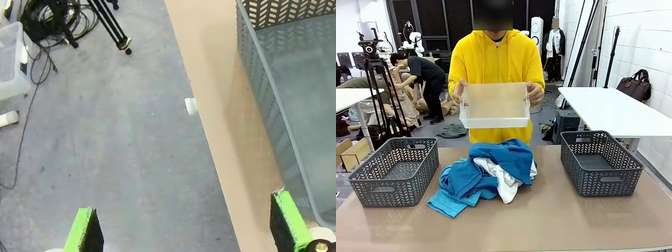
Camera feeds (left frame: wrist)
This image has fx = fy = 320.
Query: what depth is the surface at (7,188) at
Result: 142 cm.
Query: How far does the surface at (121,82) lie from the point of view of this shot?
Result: 146 cm.
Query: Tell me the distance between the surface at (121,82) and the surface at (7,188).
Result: 78 cm.
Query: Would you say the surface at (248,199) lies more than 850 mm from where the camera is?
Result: No.
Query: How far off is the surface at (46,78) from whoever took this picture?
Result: 155 cm.
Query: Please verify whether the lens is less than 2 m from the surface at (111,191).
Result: Yes.
